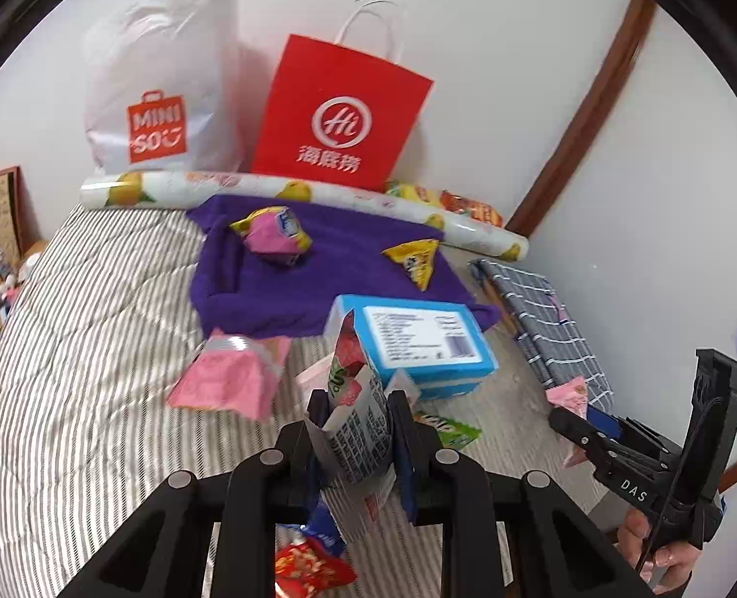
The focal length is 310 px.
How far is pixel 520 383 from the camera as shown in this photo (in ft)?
1.22

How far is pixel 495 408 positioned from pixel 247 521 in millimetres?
337

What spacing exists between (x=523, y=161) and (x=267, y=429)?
79.1 centimetres

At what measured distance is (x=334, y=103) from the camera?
36.7cm

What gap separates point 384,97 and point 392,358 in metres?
0.37

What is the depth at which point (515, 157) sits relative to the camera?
2.089ft

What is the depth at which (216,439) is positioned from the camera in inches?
7.45

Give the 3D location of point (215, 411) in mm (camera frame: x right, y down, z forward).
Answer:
(-121, 87, 206)

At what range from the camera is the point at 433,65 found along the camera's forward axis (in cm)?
43.8

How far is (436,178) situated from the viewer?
644 millimetres

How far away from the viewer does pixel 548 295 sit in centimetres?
55.8

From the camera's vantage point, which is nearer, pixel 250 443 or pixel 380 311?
pixel 250 443

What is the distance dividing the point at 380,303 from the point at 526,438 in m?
0.24

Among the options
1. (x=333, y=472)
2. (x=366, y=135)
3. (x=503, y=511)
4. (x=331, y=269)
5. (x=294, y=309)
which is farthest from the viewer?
(x=366, y=135)

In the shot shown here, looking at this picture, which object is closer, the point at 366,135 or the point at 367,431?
the point at 367,431

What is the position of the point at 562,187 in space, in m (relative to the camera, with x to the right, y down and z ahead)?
(0.521, -0.309, 0.658)

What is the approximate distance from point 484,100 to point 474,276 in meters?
0.38

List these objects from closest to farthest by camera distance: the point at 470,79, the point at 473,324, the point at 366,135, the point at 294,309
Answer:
the point at 294,309, the point at 473,324, the point at 366,135, the point at 470,79

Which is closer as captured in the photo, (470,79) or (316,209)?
(316,209)

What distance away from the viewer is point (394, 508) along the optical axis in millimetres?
202

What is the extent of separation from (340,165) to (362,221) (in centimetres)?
10.0

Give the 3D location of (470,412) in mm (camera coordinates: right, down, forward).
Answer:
(113, 123, 304)

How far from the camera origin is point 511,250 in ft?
2.06
